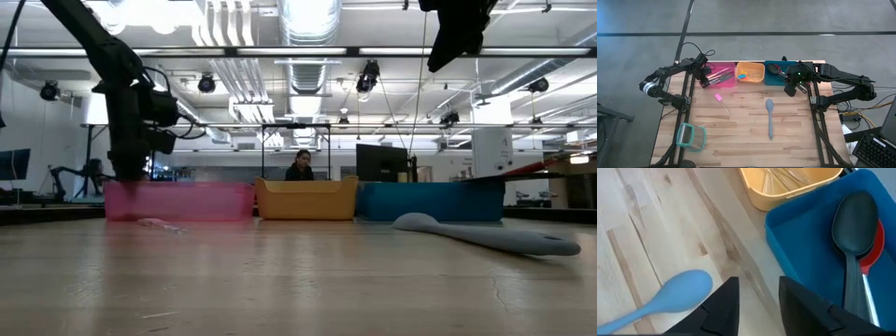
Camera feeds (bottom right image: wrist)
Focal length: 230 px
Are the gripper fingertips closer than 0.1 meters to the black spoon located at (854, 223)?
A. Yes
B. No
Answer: B
